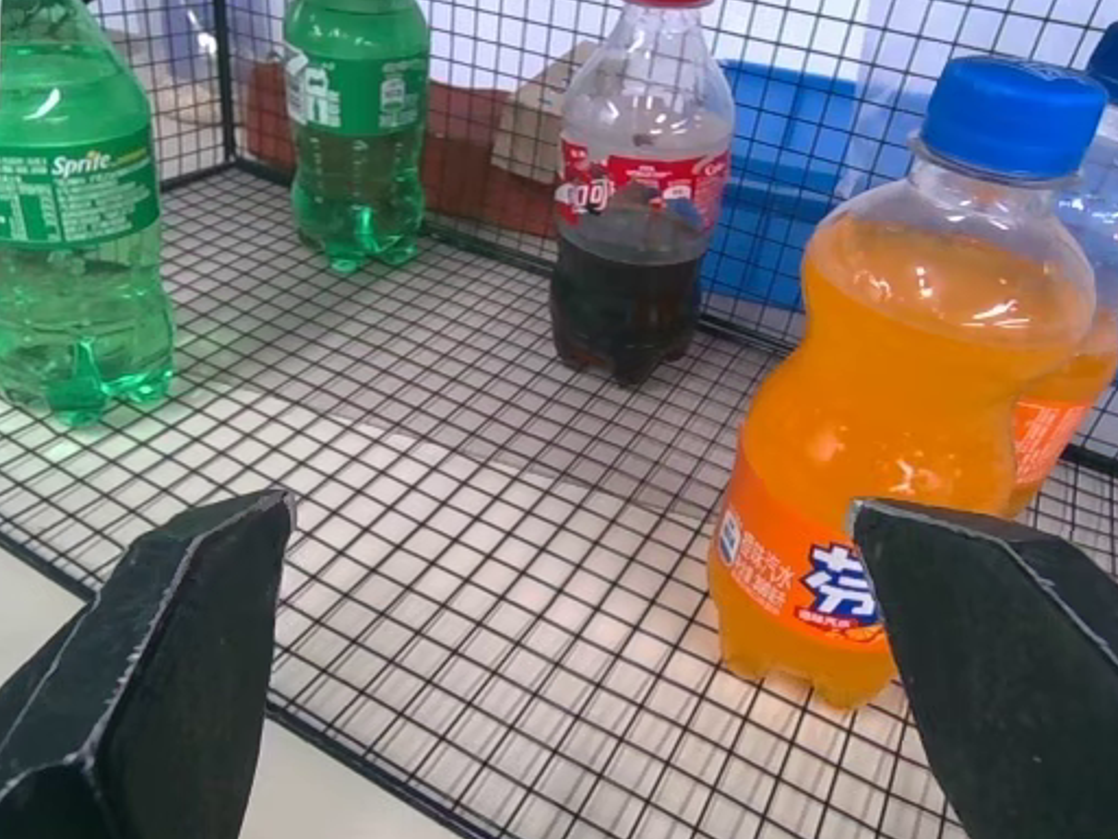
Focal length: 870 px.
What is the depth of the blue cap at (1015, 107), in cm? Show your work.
Real size ≈ 2.2 cm
Edge pixels: (1000, 173), (1026, 63)
Size in pixels = √((1026 - 1000)² + (173 - 63)²) = 113 px
Depth = focal length × real size / size in pixels = 870 × 2.2 / 113 = 16.9 cm
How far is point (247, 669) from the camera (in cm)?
8.4
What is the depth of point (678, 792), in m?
0.219
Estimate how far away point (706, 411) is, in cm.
36.2
